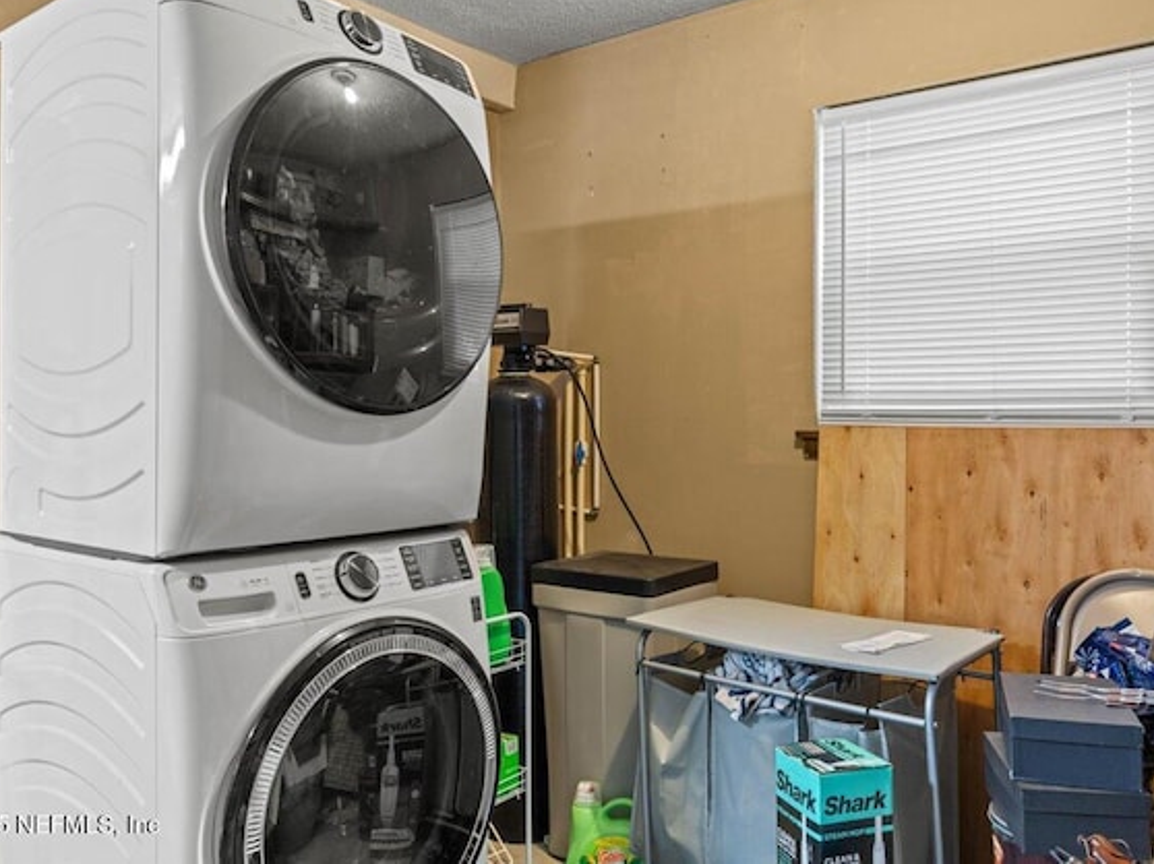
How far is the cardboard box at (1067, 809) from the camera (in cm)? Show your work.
Opposite edges: (985, 784), (1151, 852)
Physical size ≈ 31.0 cm
Size in the image = sqrt((1151 - 985)^2 + (852 - 784)^2) = 179 px
Focal length ≈ 890 px
Distance = focal length * physical size / size in the image = 890 * 31.0 / 179 = 154.1 cm
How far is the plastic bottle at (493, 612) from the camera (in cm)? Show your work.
Opposite edges: (491, 564), (503, 664)
Physical size ≈ 25.6 cm
Size in the image = sqrt((503 - 491)^2 + (664 - 564)^2) = 101 px
Distance = focal length * physical size / size in the image = 890 * 25.6 / 101 = 225.6 cm
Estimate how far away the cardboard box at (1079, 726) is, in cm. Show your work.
Opposite edges: (999, 729), (1143, 729)
Physical size ≈ 25.1 cm
Size in the image = 1143 - 999 = 144 px
Distance = focal length * physical size / size in the image = 890 * 25.1 / 144 = 155.1 cm
